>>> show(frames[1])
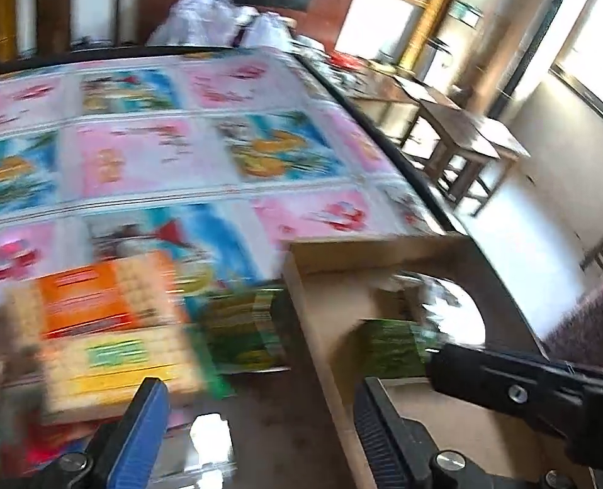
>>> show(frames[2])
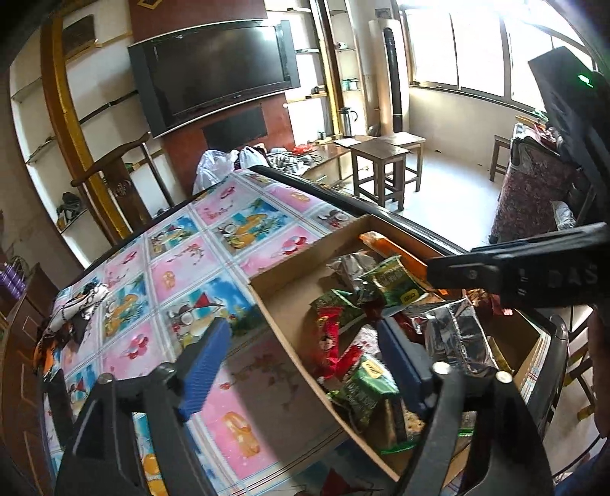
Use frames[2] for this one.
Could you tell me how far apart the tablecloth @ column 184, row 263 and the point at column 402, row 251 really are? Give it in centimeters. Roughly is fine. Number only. 37
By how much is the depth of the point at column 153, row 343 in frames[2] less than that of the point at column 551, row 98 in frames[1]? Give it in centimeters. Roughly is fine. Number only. 211
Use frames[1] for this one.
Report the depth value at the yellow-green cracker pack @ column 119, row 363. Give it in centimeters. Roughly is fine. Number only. 19
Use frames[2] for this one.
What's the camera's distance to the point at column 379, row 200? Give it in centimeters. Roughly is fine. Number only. 151
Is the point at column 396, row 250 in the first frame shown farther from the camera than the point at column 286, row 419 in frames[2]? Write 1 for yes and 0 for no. 1
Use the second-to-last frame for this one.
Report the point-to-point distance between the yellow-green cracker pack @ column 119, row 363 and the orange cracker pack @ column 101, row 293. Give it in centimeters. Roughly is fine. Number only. 6
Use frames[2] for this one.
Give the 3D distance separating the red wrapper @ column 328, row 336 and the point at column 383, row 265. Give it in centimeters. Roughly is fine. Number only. 9
